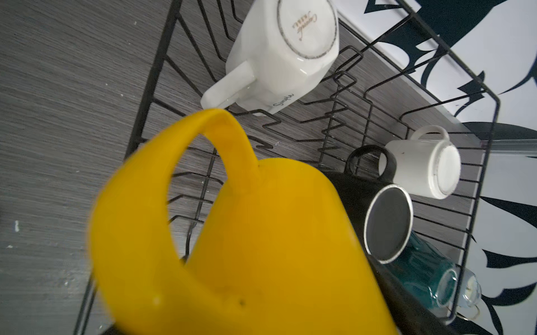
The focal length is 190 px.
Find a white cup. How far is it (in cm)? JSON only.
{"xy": [284, 52], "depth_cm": 12.4}
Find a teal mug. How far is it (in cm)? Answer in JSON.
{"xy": [426, 274], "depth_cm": 22.5}
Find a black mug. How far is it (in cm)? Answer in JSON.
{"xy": [377, 203], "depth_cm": 18.7}
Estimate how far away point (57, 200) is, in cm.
18.2
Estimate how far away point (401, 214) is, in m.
0.207
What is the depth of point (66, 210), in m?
0.185
